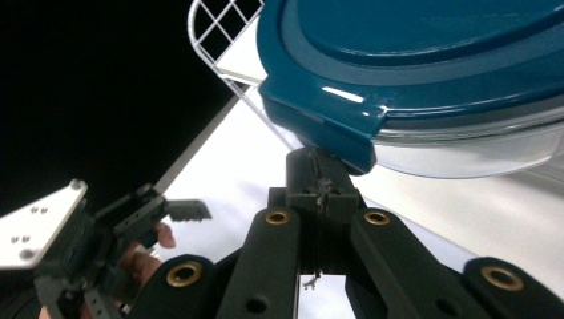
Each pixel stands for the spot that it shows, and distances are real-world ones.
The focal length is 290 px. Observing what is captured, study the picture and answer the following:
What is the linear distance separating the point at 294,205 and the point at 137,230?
222mm

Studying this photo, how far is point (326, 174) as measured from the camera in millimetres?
85

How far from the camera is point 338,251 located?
83mm

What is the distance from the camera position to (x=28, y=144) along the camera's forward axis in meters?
0.518

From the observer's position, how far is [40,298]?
202 mm

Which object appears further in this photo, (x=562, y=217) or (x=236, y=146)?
(x=236, y=146)

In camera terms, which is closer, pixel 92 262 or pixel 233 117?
pixel 92 262

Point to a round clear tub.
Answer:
(479,150)

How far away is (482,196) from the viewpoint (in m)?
0.276

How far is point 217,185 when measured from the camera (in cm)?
48.9

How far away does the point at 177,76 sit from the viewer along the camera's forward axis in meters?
0.695

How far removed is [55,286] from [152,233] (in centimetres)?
7.5

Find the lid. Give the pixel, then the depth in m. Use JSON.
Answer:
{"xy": [325, 122], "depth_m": 0.083}

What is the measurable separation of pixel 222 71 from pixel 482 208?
27.7 centimetres

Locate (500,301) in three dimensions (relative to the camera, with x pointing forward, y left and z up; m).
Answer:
(0.050, -0.038, -0.025)

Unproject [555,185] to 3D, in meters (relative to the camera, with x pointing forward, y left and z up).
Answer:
(0.252, -0.240, -0.023)

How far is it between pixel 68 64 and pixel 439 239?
0.657 m

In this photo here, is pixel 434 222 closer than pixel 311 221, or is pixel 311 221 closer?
pixel 311 221

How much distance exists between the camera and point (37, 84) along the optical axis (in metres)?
0.506
